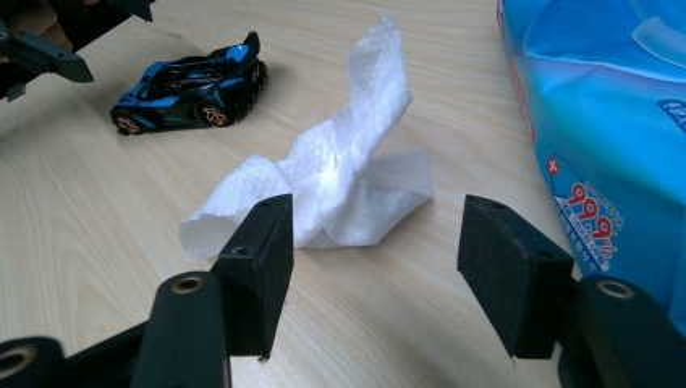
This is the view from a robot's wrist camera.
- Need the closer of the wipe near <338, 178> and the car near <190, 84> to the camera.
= wipe
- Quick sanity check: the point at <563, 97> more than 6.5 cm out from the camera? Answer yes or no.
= yes
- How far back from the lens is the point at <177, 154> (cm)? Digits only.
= 25.4
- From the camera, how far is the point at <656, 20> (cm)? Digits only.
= 12.0
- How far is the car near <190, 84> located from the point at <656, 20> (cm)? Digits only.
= 25.6
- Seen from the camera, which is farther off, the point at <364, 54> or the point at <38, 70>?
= point at <38, 70>
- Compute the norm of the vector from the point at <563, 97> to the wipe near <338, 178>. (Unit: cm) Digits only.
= 8.4
